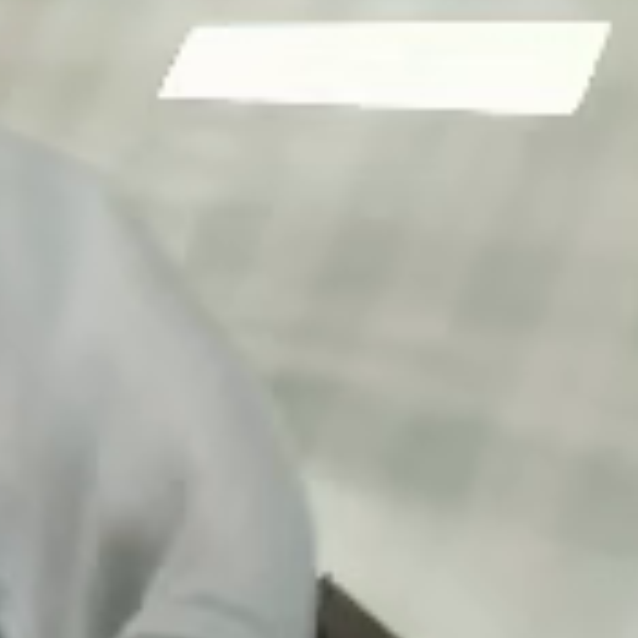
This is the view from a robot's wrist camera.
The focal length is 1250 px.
Query: how far away is the point at (471, 253) from the camera in this shot
Answer in mm. A rough figure will do.
Result: The depth is 520 millimetres.
Query: Let me know the depth of the point at (449, 166). Answer in mm. A rough figure will do.
Result: It's 543 millimetres away.
Query: Is the point at (269, 193) or is the point at (40, 51) the farther one from the camera?
Result: My answer is the point at (40, 51).
Query: What distance separates the point at (340, 313) from the point at (471, 253), in mm? A rough figure will do.
Result: Somewhere around 62 millimetres.
Query: depth of the point at (340, 313)
Answer in mm. A rough figure will do.
Result: The camera is 539 millimetres from the point at (340, 313).
Query: What is the distance between the point at (40, 51) and the point at (269, 193), measured point to point, in mm? A rough figure will do.
Result: Straight line: 217 millimetres.
Query: How far into the scene is the point at (504, 493), counting from the camera, in mm? A rough figure will do.
Result: 470 millimetres.
Query: Is the point at (400, 280) at less than 1000 millimetres from the camera?
Result: Yep.
